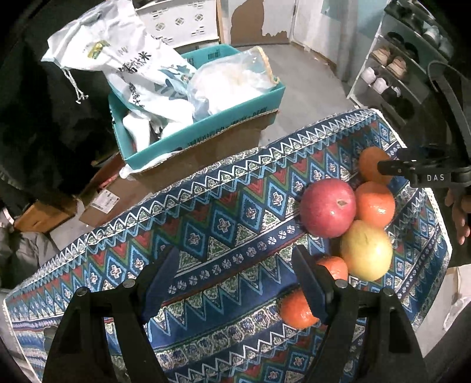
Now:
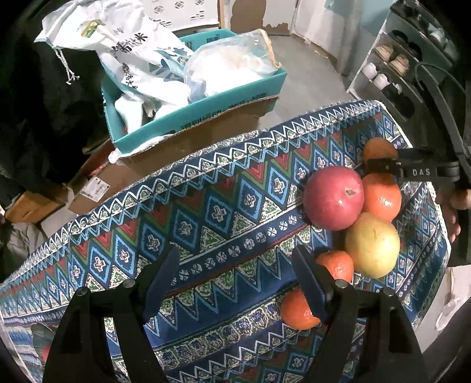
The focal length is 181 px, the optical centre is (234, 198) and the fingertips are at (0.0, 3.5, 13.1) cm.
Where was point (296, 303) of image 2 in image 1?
[295, 305]
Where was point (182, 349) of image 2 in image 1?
[191, 348]
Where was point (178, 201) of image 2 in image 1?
[187, 214]
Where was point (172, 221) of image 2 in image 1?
[182, 232]
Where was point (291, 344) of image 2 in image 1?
[292, 343]
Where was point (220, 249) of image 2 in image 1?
[226, 257]
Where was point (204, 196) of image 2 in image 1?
[210, 210]
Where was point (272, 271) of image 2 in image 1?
[272, 276]
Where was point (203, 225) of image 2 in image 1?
[209, 235]
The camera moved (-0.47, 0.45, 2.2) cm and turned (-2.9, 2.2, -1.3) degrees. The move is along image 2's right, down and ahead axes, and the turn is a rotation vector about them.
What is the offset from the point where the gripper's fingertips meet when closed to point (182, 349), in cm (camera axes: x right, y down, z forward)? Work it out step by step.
In image 1: (191, 348)
Lens distortion: significant, but it mostly cancels in the depth
Without the rotation = (191, 348) rotated by (2.9, -2.2, 1.3) degrees = (182, 333)
Shift in y = 333 - 349 = -16 px
Pixels from centre = 333 - 198 = 135 px
Depth = (focal length * move down - pixels from centre * move ahead) / shift = (181 * 0.45 - 135 * 2.2) / (-16) = (81.45 - 297) / (-16) = -215.55 / (-16) = 13.5 cm
Right of the camera ~ -5.4 cm
Down from the camera ~ 15.9 cm
From the fingertips = (right, down, depth) - fingertips = (-5.4, 15.9, 13.5) - (0.0, 3.5, 13.1) = (-5.4, 12.4, 0.4) cm
Would closing now pinch that exact spot? no
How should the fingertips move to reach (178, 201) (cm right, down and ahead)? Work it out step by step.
In image 1: (187, 214)
Lens distortion: small
Without the rotation = (187, 214) rotated by (2.9, -2.2, 1.3) degrees = (179, 204)
Shift in y = 204 - 201 = 3 px, too small to triangulate
Estimated depth ~ 17.2 cm
Right of the camera ~ -5.5 cm
Down from the camera ~ 0.2 cm
From the fingertips = (right, down, depth) - fingertips = (-5.5, 0.2, 17.2) - (0.0, 3.5, 13.1) = (-5.5, -3.3, 4.1) cm
Would closing now pinch that exact spot? no
